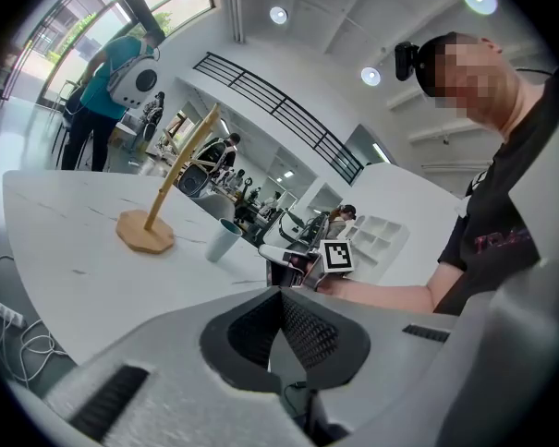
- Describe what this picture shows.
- A tilted wide-angle view from a gripper shows a white table with a wooden stand and a pale cup on it, a person in a dark shirt on the right, and other people in a bright indoor workspace behind.
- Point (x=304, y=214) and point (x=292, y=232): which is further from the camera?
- point (x=304, y=214)
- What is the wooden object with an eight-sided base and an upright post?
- A wooden mug tree
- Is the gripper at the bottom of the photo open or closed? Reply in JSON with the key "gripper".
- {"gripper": "open"}
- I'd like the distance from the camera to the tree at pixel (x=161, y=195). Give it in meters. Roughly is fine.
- 0.3 metres
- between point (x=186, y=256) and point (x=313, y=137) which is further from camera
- point (x=313, y=137)
